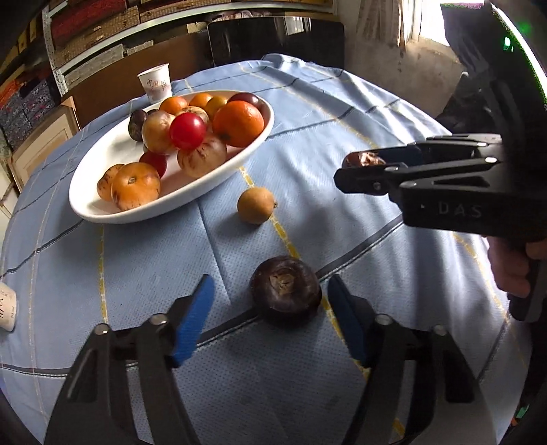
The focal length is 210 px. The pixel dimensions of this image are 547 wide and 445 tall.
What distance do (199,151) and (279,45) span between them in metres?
1.315

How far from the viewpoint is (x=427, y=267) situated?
129 mm

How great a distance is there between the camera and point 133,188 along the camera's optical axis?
13.5 cm

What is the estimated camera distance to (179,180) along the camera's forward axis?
18.2 cm

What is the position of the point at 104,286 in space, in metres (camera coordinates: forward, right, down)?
(0.131, -0.139, 0.051)

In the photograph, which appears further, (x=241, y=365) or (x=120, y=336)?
(x=241, y=365)

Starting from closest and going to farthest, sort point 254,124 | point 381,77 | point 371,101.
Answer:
point 254,124 → point 371,101 → point 381,77

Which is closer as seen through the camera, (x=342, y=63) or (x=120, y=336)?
(x=120, y=336)

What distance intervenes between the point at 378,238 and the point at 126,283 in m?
0.202

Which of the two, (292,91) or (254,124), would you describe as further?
(292,91)

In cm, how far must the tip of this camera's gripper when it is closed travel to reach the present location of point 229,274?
2.9

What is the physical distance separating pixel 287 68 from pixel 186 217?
0.474 metres

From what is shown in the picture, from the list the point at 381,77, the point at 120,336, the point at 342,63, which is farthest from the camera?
the point at 342,63

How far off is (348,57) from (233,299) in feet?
5.834

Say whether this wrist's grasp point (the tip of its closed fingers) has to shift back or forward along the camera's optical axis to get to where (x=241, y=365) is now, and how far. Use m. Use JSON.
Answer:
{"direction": "back", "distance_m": 0.027}

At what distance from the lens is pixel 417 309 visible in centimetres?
11.2

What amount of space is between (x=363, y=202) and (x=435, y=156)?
0.254 feet

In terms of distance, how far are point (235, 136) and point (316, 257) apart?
120 mm

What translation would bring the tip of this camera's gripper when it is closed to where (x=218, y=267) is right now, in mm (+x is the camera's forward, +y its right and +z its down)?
(11, -36, -6)

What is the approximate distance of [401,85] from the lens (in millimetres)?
978

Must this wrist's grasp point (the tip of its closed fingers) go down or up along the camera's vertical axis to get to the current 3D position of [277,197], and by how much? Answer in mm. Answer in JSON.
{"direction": "up", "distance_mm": 59}

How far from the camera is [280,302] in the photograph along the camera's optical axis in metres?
0.105

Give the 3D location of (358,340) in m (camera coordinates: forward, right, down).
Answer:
(0.062, 0.031, 0.041)

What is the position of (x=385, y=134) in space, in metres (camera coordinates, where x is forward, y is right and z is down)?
(0.226, 0.150, -0.120)

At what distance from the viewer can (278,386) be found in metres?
0.094

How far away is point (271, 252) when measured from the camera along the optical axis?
0.148 m

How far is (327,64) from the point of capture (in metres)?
1.147
